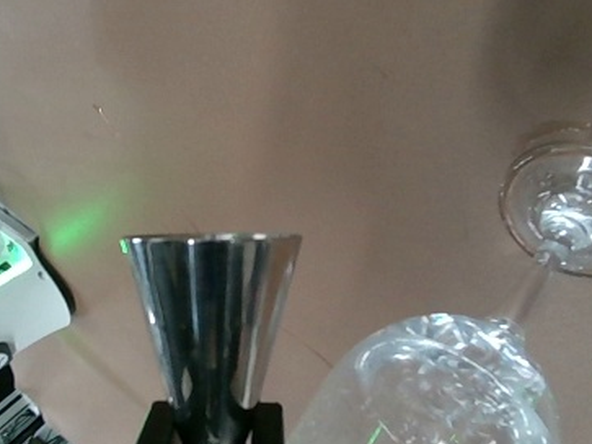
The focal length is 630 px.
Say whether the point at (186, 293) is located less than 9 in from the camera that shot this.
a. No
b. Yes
b
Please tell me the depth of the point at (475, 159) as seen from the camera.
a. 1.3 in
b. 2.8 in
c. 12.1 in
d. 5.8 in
c
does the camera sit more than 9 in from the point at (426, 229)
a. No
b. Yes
b
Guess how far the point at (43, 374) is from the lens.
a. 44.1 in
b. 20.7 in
a
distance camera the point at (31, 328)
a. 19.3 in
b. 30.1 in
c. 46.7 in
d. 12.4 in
b
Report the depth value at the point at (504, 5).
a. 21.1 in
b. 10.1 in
b
